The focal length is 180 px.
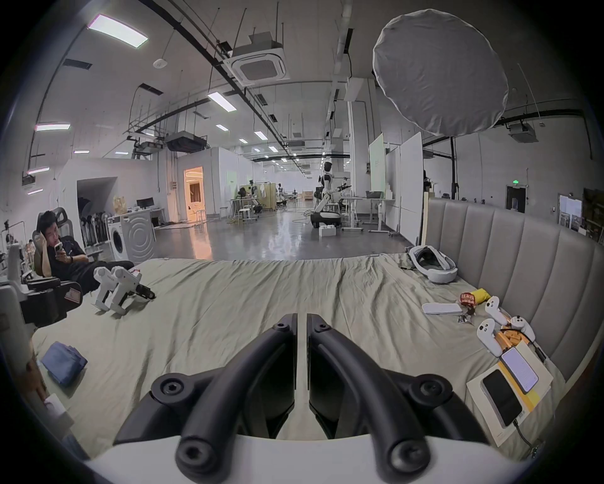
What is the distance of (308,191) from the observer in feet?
21.774

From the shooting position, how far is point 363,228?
406.5 cm

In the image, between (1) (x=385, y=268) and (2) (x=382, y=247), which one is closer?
(1) (x=385, y=268)

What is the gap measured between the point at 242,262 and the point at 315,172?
6.388 metres

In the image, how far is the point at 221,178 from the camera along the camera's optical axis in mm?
6297

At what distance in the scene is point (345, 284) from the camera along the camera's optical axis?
0.712 m

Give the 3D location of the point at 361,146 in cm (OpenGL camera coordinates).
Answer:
(193.4, 311.9, -506.2)

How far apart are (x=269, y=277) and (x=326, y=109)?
23.918 ft

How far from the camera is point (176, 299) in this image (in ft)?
1.929

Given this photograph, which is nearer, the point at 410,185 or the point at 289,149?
the point at 410,185

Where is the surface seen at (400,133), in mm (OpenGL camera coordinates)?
(3504, 3879, -5011)

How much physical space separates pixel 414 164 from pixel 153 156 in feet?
28.087

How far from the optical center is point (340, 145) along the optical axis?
640.9 cm

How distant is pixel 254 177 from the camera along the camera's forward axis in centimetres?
696.8

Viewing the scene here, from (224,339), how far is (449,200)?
1121 millimetres

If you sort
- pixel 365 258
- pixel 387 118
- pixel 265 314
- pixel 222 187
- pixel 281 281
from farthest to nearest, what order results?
pixel 222 187 > pixel 387 118 > pixel 365 258 > pixel 281 281 > pixel 265 314

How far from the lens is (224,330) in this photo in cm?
45.5

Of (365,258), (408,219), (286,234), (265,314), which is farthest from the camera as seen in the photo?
(286,234)

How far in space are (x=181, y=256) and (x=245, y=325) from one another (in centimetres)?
310.2

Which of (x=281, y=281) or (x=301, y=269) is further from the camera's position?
(x=301, y=269)

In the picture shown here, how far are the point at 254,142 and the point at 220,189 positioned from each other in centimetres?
264.4

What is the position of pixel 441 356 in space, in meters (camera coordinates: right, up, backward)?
(0.350, -0.285, -0.297)

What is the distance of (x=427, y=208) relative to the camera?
0.886 metres
